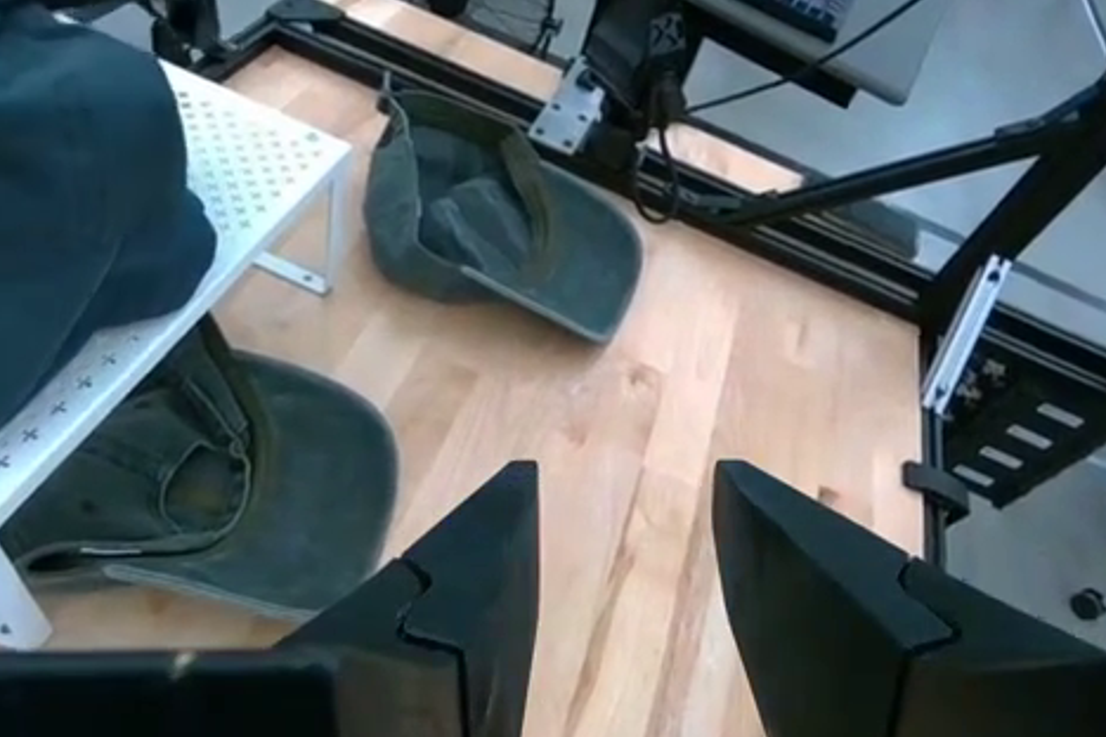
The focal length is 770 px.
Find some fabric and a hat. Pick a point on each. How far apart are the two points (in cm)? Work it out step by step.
Fabric: pixel (218, 499), depth ≈ 46.0 cm
Hat: pixel (490, 227), depth ≈ 66.5 cm
Gap across the image ≈ 24.6 cm
Depth gap = 66.5 - 46.0 = 20.5 cm
Distance = √(gap across the image² + depth gap²) = √(24.6² + 20.5²) = 32.0 cm
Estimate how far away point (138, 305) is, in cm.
35.5
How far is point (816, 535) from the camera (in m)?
0.080
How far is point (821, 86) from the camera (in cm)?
102.3
